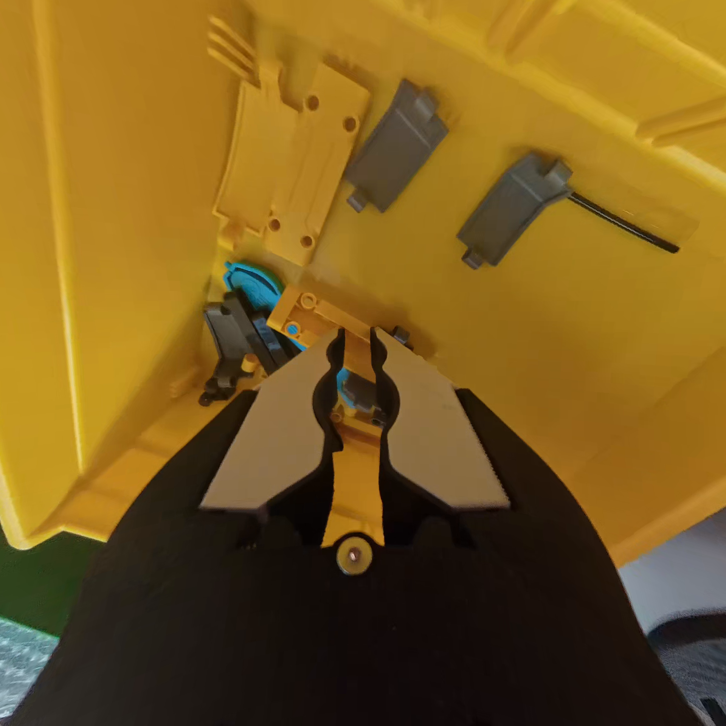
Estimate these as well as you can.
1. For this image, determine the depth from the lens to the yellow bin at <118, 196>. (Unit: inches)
About 4 inches.
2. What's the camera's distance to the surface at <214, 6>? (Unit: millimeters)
About 97 millimeters.
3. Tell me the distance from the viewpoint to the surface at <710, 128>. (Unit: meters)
About 0.07 meters.
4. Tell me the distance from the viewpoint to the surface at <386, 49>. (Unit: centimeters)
About 9 centimeters.
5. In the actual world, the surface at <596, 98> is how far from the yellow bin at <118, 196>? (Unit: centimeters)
About 13 centimeters.
